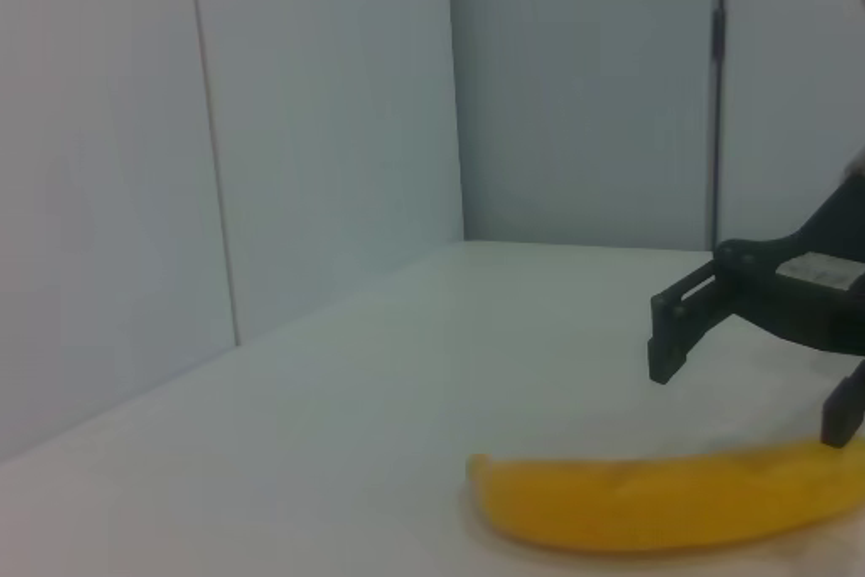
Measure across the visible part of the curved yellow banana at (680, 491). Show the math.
True size ~ 3.8 cm
Edge pixels: (679, 458), (683, 545)
Apparent size = sqrt((683 - 679)**2 + (545 - 458)**2) = 87 px
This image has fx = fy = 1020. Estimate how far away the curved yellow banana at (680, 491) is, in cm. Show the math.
Distance = focal length * true size / apparent size = 1020 * 3.8 / 87 = 44.6 cm
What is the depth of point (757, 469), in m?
0.435
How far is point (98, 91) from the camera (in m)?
0.604
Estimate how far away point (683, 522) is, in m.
0.420
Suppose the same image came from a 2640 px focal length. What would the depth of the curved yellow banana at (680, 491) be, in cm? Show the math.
Distance = focal length * true size / apparent size = 2640 * 3.8 / 87 = 115.3 cm
